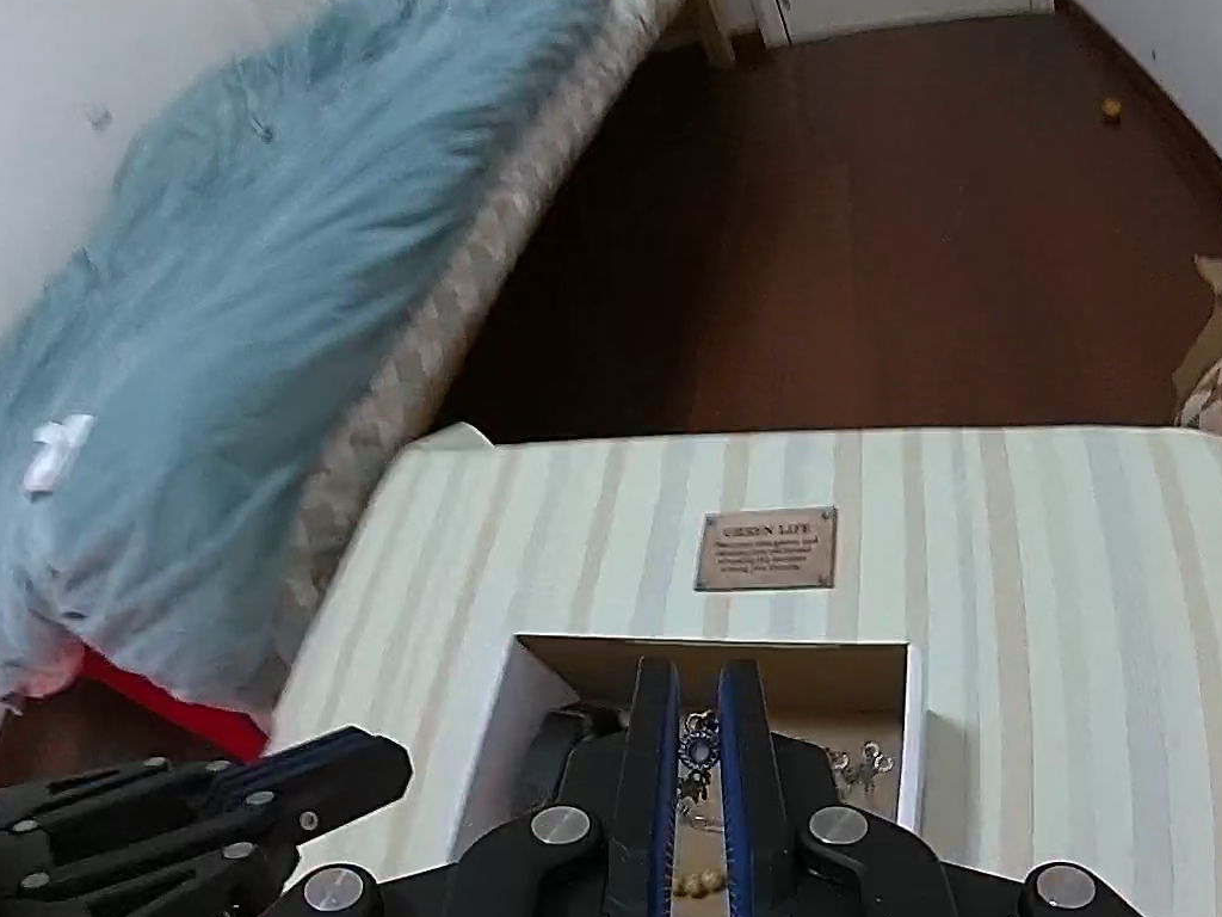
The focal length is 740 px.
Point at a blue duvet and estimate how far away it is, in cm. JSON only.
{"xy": [300, 195], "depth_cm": 67.0}
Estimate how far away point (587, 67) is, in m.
1.053
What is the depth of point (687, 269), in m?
1.367
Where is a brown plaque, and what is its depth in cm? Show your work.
Location: (751, 549)
Opposite edges: (701, 551), (834, 547)
Size in pixels = sqrt((834 - 701)^2 + (551 - 547)^2) = 133 px
Actual size ≈ 7.3 cm
Distance = focal length * actual size / size in pixels = 740 * 7.3 / 133 = 40.6 cm
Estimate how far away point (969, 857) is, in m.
0.265
